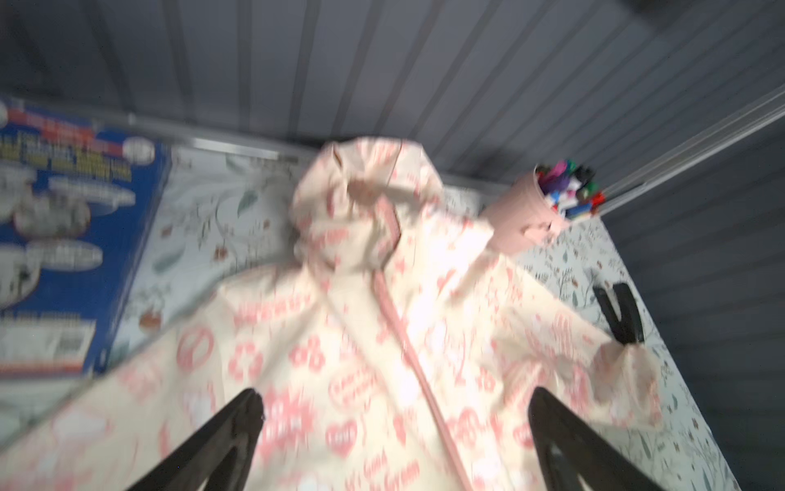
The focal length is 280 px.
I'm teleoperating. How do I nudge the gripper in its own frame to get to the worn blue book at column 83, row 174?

Left: 0.254 m; up: 0.034 m; forward: 0.163 m.

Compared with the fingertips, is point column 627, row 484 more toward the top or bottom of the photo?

Bottom.

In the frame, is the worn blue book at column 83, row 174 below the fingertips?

Nope.

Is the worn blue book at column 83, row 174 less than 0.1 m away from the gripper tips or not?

Nope.

